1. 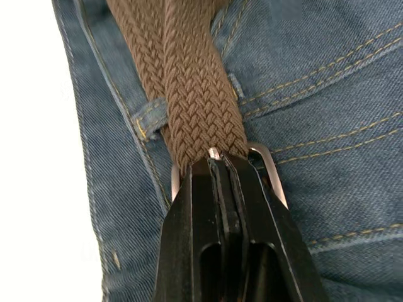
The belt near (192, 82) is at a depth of 104 millimetres.
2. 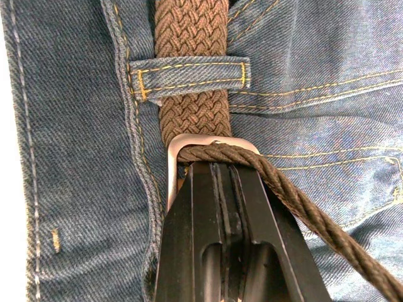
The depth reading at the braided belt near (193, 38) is 90 millimetres.
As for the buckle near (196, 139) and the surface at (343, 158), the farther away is the surface at (343, 158).
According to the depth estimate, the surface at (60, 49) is 81 millimetres from the camera.
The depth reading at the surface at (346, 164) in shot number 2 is 116 millimetres.
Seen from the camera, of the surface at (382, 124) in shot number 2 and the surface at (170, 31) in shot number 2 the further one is the surface at (382, 124) in shot number 2.
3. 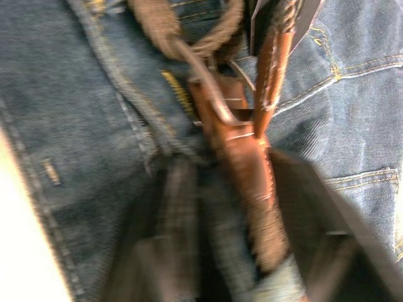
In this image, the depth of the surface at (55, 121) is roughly 80 millimetres.
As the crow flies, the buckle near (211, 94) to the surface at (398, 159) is 221 millimetres.
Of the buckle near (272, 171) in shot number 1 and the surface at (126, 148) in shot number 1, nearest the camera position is the buckle near (272, 171) in shot number 1.
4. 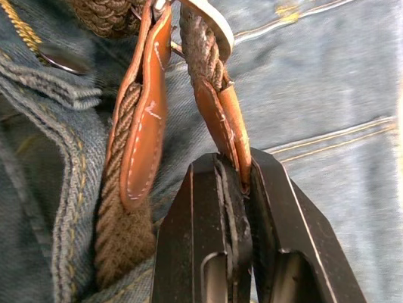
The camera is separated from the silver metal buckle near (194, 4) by 78 millimetres.
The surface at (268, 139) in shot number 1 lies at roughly 102 millimetres from the camera.
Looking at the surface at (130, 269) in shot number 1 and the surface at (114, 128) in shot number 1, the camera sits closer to the surface at (130, 269) in shot number 1.
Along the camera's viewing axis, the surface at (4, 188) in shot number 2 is 77 millimetres out.
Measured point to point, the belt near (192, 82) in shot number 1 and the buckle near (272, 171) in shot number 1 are 49 millimetres apart.
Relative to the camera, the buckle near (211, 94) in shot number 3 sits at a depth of 89 millimetres.
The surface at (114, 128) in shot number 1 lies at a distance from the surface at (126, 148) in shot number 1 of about 14 millimetres.
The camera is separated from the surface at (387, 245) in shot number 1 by 75 millimetres.
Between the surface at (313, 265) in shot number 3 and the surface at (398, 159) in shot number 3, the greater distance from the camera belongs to the surface at (398, 159) in shot number 3.
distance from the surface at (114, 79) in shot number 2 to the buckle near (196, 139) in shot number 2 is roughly 36 millimetres
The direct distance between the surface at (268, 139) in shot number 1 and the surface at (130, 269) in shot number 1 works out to 76 millimetres.
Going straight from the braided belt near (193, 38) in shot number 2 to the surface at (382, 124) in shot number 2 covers 106 millimetres.
